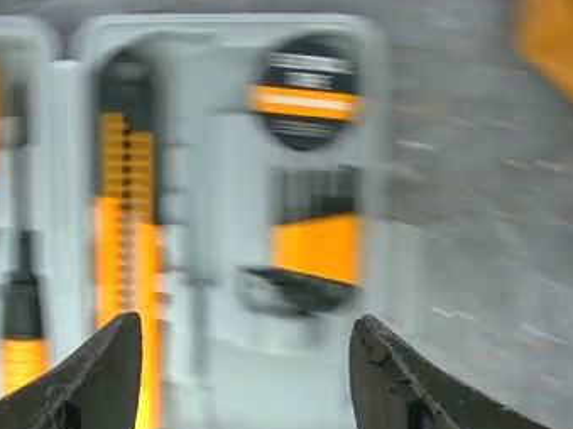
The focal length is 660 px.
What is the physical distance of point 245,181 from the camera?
0.273m

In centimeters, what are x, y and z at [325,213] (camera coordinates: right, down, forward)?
(1.6, 0.0, 27.5)

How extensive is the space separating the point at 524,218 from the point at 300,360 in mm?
115

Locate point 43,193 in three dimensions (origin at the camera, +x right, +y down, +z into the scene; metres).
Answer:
(-0.100, -0.009, 0.268)

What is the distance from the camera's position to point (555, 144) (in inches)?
11.46

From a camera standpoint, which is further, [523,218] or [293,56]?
[523,218]

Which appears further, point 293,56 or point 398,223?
point 398,223

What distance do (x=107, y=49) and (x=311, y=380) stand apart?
16.4 centimetres

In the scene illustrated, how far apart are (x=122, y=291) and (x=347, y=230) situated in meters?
0.096

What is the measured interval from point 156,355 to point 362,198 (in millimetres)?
108

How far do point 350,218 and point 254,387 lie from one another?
0.086 metres

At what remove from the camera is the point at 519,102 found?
290mm

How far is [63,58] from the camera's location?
28.7 cm

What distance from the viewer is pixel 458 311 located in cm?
29.4

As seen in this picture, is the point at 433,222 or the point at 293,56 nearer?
the point at 293,56

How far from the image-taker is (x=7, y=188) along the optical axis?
0.271 m

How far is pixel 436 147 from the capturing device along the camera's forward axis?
0.291 metres

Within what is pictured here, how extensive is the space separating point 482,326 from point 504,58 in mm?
116

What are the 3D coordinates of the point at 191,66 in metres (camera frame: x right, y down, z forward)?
(-0.040, -0.062, 0.282)

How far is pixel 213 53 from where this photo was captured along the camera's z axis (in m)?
0.280

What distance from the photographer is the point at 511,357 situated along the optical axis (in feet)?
0.968
